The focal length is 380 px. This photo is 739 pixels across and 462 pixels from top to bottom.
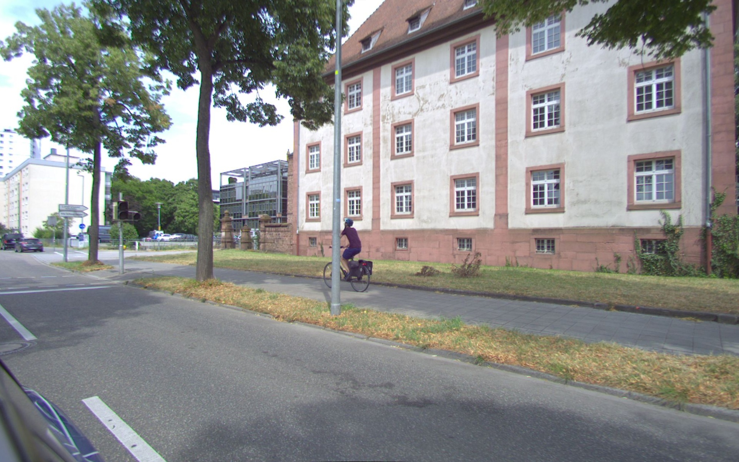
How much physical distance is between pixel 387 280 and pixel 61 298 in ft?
27.0

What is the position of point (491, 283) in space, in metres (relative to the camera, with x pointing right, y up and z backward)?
(3.29, -1.34, -9.90)

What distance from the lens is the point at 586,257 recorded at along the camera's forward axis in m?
15.4

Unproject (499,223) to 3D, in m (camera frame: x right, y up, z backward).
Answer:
(6.27, 0.27, -17.69)

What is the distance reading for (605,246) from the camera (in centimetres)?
1494

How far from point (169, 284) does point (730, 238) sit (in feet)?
58.4

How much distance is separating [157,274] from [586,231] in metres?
16.9

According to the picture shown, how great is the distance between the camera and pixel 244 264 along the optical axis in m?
17.3

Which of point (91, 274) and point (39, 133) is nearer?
point (91, 274)

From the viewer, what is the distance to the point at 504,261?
57.5 ft

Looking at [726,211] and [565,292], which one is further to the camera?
[726,211]

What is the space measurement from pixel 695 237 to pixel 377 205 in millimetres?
14219

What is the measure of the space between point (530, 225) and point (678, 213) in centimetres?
502

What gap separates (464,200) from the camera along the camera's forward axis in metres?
23.3

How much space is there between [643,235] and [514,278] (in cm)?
711

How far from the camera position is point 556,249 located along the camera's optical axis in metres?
16.1

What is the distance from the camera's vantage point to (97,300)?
9030 mm

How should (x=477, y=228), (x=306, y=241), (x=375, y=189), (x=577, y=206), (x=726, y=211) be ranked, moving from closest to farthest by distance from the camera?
(x=726, y=211) < (x=577, y=206) < (x=477, y=228) < (x=375, y=189) < (x=306, y=241)

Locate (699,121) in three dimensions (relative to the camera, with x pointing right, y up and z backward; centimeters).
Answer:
(1156, 363, -1323)

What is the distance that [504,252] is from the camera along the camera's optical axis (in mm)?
17514

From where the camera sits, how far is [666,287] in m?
8.85

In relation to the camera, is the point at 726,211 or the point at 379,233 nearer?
the point at 726,211

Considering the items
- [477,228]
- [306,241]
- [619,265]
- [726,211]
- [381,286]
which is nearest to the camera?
[381,286]
